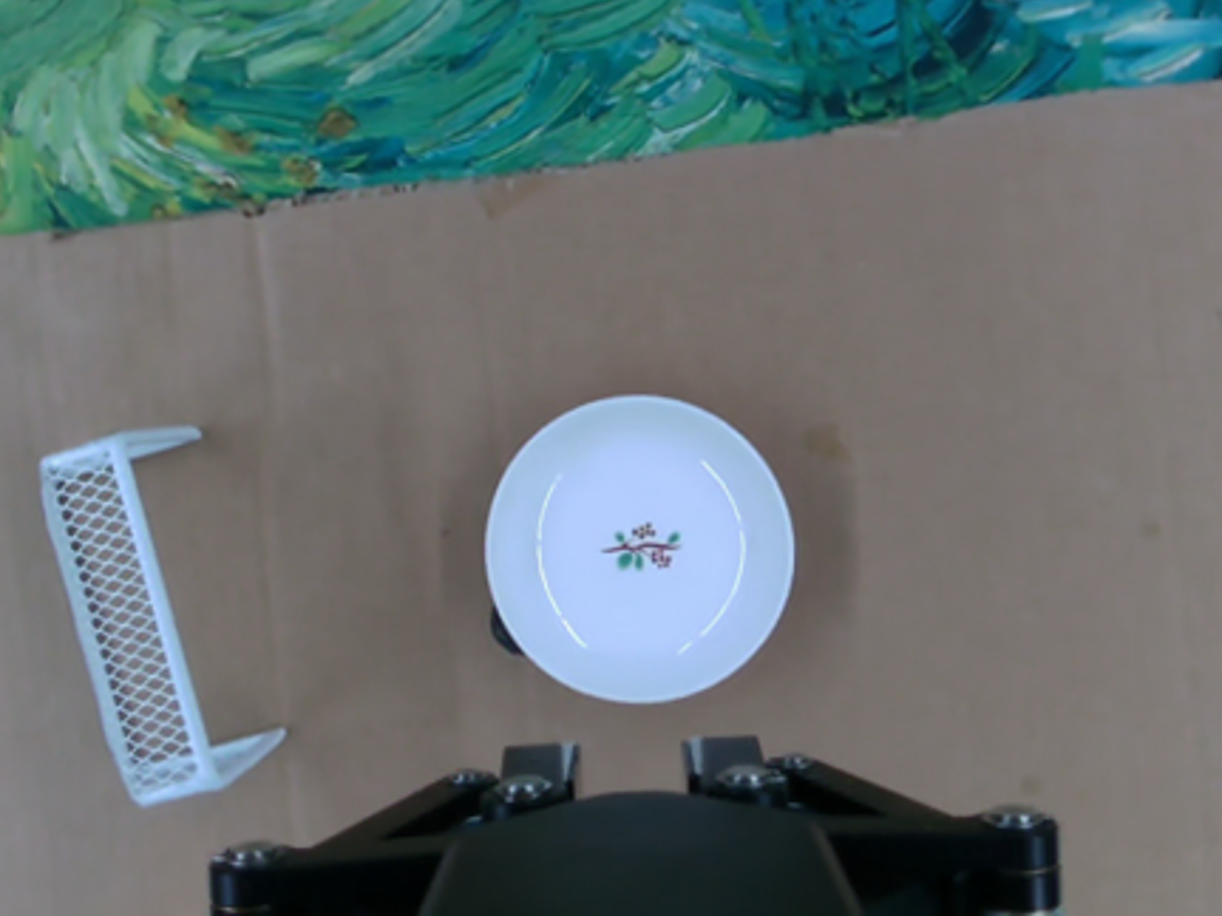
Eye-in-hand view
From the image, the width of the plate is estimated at 10.3 cm.
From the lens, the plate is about 43.4 cm away.
